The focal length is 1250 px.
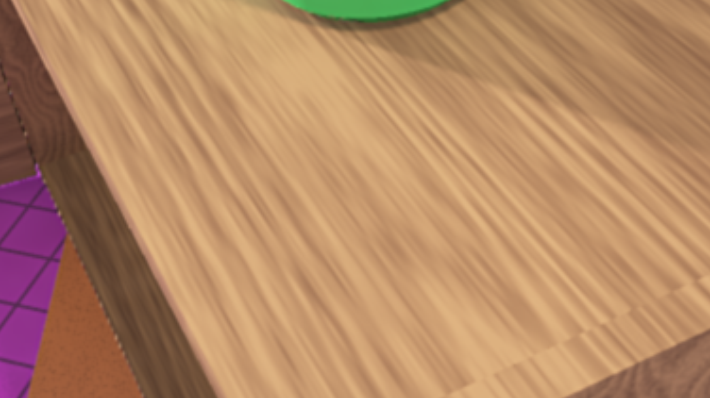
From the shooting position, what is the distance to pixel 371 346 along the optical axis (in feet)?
1.050

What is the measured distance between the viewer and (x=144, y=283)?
0.731 meters

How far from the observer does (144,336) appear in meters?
0.700

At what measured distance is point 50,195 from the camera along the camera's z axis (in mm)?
827

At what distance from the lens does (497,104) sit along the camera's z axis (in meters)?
0.387

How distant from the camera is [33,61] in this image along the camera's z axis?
774 millimetres

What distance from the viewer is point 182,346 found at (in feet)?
2.271

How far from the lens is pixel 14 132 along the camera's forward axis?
0.808 metres

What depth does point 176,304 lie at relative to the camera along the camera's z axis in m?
0.341
